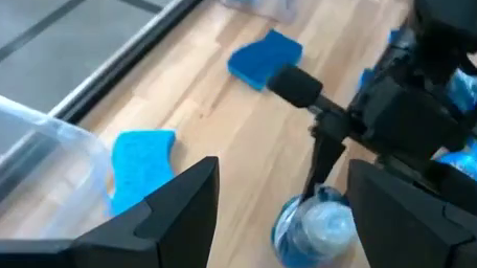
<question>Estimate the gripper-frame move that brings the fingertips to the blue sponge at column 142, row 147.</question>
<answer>left: 0.147 m, then down: 0.110 m, then forward: 0.261 m</answer>
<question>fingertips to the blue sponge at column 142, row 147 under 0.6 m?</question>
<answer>yes</answer>
